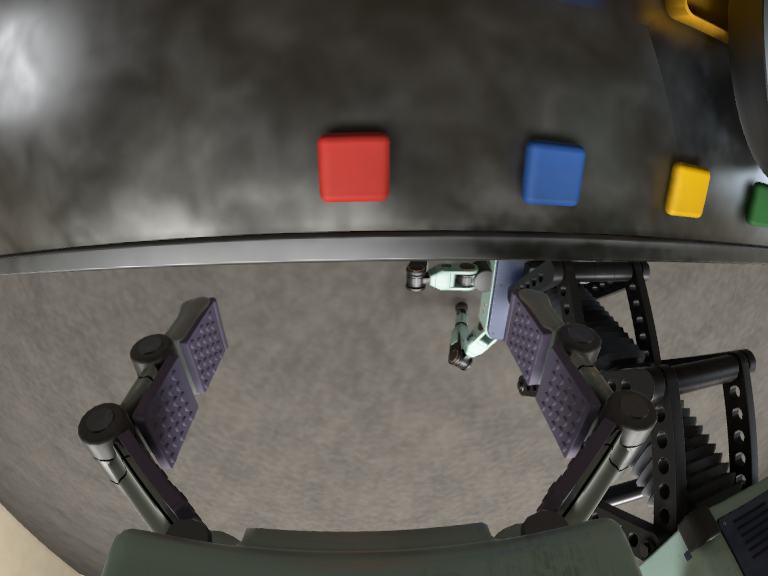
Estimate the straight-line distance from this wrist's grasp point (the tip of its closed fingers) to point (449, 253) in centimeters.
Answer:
17.4

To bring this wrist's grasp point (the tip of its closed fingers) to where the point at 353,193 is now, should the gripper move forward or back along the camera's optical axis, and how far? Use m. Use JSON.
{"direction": "forward", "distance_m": 0.125}

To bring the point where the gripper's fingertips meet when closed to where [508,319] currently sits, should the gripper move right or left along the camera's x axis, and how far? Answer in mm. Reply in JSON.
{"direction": "right", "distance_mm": 53}

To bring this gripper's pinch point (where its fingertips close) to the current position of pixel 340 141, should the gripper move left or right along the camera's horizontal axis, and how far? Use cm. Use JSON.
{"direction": "left", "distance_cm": 2.2}

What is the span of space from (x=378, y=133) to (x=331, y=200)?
0.188 feet

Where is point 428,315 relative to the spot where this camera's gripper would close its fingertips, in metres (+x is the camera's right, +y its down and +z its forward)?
(0.168, 0.088, 1.262)

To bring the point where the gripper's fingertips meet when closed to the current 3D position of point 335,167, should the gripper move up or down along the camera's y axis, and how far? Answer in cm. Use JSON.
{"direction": "up", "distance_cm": 9.3}

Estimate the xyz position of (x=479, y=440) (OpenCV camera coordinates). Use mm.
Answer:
(467, 746, 1763)

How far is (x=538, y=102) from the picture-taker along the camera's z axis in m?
0.248

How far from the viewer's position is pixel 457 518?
2158 mm

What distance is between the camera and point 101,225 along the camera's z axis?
27.6cm

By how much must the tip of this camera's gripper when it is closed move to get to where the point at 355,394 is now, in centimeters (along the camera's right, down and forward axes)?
(-11.2, 43.2, 143.6)

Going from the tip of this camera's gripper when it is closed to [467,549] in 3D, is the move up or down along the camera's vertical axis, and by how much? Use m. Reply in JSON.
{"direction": "down", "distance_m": 0.024}

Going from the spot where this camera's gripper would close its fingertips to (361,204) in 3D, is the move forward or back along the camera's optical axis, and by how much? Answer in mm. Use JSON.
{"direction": "forward", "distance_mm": 143}

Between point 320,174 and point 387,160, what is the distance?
0.047 meters

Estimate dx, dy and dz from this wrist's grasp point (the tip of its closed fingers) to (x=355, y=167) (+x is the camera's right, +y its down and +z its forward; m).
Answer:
(-0.012, -0.093, 0.116)

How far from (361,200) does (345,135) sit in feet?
0.156

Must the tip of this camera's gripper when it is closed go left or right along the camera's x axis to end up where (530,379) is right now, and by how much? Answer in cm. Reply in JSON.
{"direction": "right", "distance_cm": 5.6}

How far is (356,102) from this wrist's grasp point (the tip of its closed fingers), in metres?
0.176

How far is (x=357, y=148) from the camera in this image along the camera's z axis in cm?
24.9
